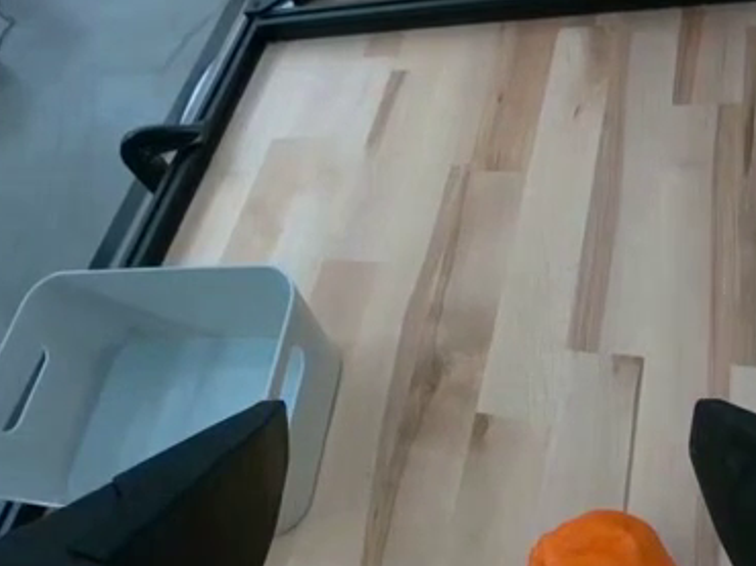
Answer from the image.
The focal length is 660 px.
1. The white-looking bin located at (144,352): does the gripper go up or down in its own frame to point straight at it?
In the gripper frame, pointing straight at the white-looking bin located at (144,352) requires the gripper to move down.
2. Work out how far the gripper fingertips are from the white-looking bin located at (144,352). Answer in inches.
About 16.3 inches from the white-looking bin located at (144,352).
